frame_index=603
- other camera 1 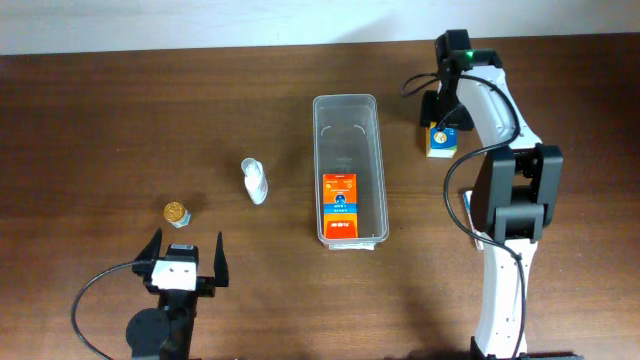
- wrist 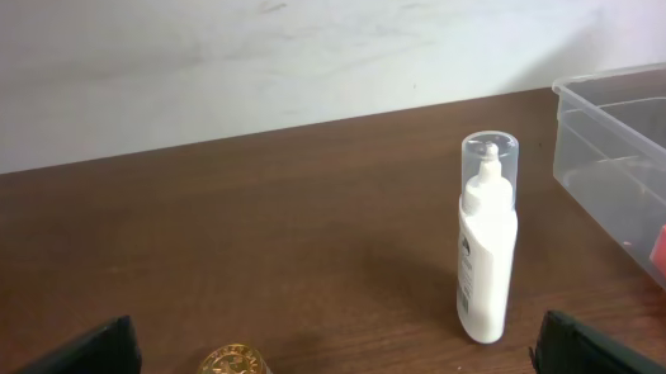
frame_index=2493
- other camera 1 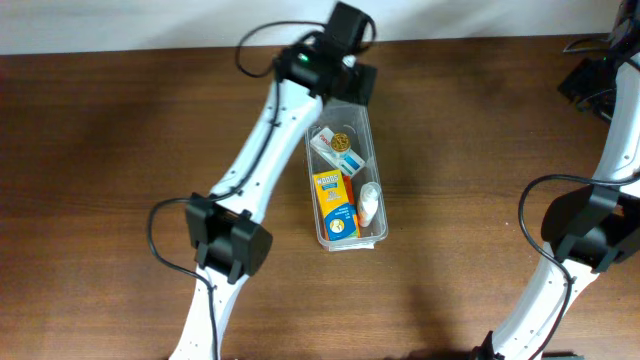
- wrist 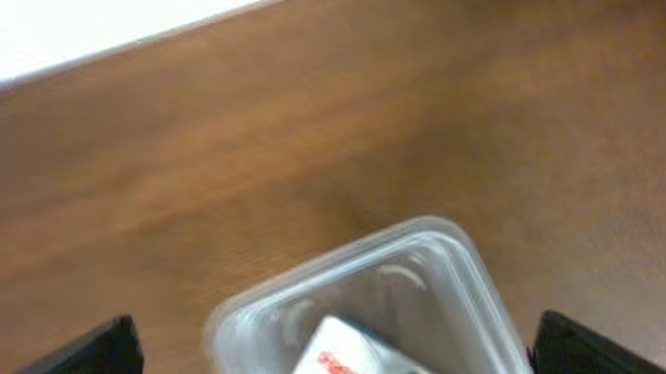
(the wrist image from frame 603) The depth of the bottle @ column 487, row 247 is 22.3 cm.
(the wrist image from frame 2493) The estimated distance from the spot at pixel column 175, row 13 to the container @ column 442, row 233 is 27.1 cm.
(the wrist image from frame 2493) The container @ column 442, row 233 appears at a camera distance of 19.4 cm.
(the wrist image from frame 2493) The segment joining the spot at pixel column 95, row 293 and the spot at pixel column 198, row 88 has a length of 17.0 cm.
